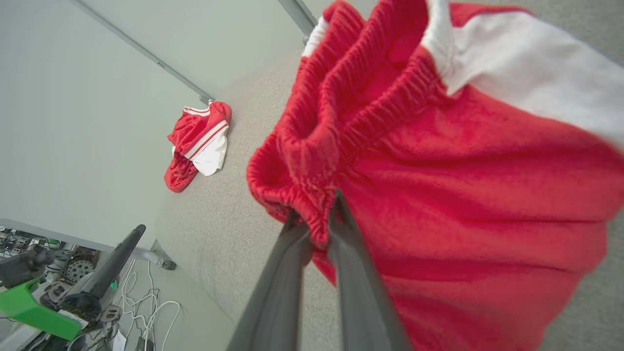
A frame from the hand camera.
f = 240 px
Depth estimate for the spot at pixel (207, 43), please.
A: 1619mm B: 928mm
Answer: B
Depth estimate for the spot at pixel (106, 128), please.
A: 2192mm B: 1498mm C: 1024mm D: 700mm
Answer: C
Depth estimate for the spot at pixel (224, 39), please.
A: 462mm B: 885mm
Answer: B
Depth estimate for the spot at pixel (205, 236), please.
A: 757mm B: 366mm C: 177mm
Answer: B
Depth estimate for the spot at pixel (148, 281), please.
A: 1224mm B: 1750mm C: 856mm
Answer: A
